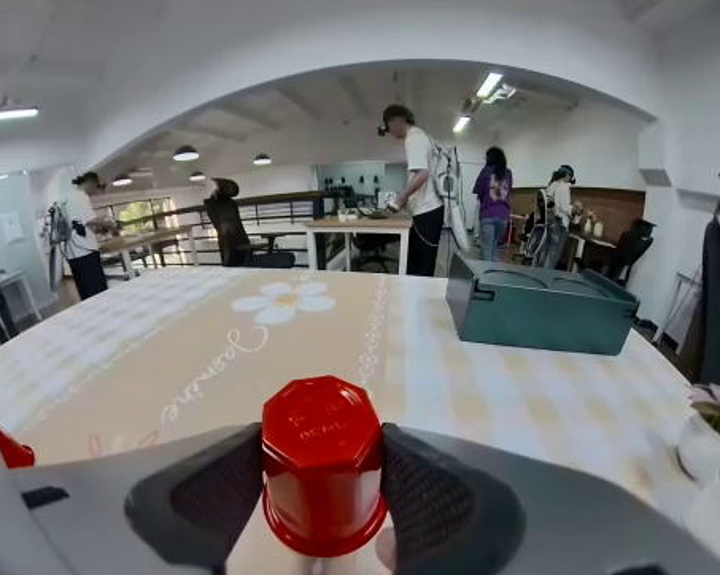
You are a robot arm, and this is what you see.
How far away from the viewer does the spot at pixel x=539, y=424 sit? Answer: 15.9 centimetres
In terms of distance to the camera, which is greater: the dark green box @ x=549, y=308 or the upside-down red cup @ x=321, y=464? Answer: The dark green box
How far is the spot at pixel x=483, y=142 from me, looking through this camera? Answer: 426.7 centimetres
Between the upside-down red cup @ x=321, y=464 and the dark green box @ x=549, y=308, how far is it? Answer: 29.0 centimetres
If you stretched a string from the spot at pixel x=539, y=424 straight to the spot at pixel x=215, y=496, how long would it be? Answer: 22.9 centimetres
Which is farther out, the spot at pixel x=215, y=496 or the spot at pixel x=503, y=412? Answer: The spot at pixel x=503, y=412
